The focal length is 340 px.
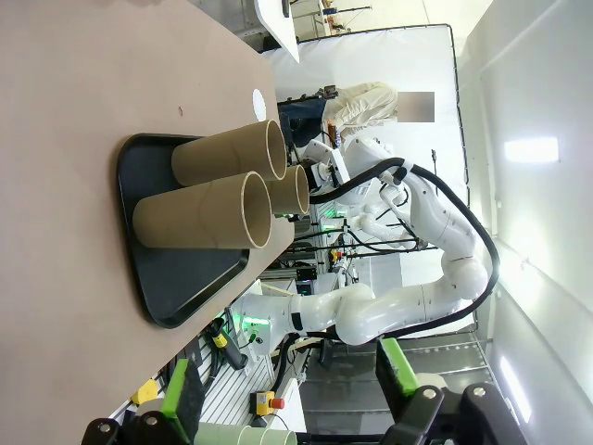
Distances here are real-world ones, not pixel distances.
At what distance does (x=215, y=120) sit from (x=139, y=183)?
0.949 ft

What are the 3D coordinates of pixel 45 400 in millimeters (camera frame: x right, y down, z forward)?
(-233, 162, 229)

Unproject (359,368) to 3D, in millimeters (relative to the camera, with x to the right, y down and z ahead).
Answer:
(865, 1727, 3892)

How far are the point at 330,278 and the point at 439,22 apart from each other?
3476 mm

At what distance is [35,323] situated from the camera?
9.39 inches

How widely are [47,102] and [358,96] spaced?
7.094 ft

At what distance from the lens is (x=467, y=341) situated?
3.981m

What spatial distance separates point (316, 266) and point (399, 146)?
1707 millimetres

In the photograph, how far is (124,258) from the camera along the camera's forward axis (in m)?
0.376

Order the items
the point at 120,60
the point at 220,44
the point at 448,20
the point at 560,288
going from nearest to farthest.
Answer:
1. the point at 120,60
2. the point at 220,44
3. the point at 560,288
4. the point at 448,20

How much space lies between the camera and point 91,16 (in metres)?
0.294

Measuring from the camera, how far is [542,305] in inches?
93.85

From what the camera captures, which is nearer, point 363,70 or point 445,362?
point 363,70

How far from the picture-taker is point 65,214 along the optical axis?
0.943 ft

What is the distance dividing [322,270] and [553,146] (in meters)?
2.168

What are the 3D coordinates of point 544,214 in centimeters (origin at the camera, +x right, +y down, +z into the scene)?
(221.7, -13.2, 234.9)

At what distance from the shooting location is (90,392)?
288 mm

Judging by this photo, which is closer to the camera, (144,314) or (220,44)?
(144,314)

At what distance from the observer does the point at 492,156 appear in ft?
11.348

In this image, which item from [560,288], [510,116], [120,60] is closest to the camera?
[120,60]

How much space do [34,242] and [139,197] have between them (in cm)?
16.7

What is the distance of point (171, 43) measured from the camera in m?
0.474

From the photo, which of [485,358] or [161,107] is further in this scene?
[485,358]
